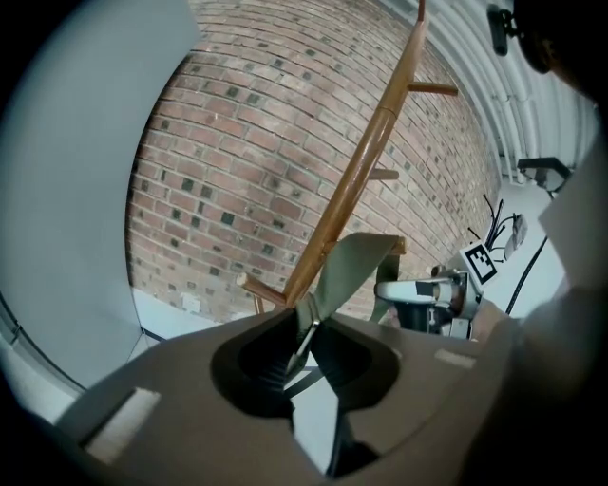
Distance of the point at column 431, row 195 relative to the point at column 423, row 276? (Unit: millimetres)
564
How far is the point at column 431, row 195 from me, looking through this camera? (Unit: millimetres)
583
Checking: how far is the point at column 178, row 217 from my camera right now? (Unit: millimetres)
426
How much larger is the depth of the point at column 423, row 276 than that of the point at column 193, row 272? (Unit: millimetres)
296
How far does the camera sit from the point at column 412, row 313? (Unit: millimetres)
158
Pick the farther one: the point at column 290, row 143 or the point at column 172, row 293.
point at column 172, row 293
